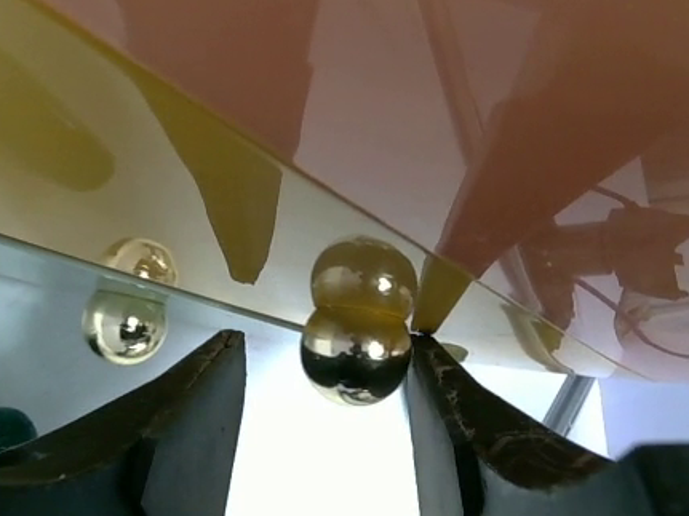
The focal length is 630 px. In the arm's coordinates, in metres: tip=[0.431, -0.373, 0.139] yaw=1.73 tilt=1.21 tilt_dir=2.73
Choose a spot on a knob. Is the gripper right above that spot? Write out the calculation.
Knob: pixel (357, 349)
Going straight down, the gripper lands at: (62, 326)
Gap right in the image ≈ -0.012 m (measured parallel to the ground, though from here the point appears right of the landing spot)
Gap up in the image ≈ 0.001 m
Image right, in the arm's axes = (cos(yaw), sin(yaw)) = (cos(1.73), sin(1.73)) = (-0.159, 0.987)
Image up, in the arm's axes = (-sin(yaw), cos(yaw)) = (-0.987, -0.159)
Move = gap right × image right + gap up × image up = -0.012 × (-0.159, 0.987) + 0.001 × (-0.987, -0.159) = (0.001, -0.012) m
New position = tip + move = (0.431, -0.373) + (0.001, -0.012) = (0.432, -0.385) m
Length of the move = √(0.001² + (-0.012)²) = 0.012 m
Lined up (within 0.02 m)? 0.012 < 0.02, so yes
